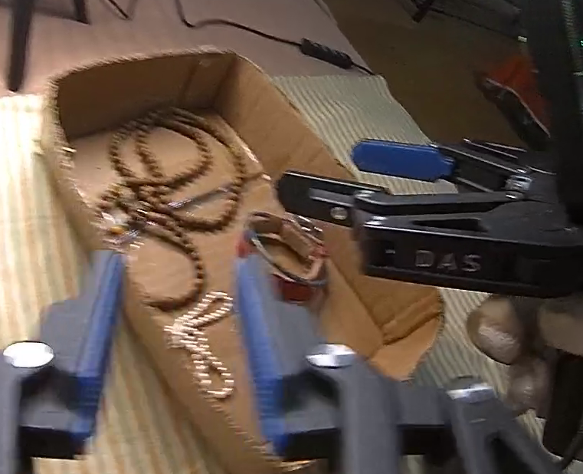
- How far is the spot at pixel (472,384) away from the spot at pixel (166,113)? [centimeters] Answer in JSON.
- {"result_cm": 31.4}
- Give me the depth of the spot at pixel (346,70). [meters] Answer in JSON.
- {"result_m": 0.546}
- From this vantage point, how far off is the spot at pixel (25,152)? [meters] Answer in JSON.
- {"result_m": 0.279}
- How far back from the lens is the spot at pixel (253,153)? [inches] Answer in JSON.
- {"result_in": 14.6}
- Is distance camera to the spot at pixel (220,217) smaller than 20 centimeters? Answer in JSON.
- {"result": false}
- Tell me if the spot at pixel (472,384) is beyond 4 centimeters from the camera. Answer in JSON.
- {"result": true}
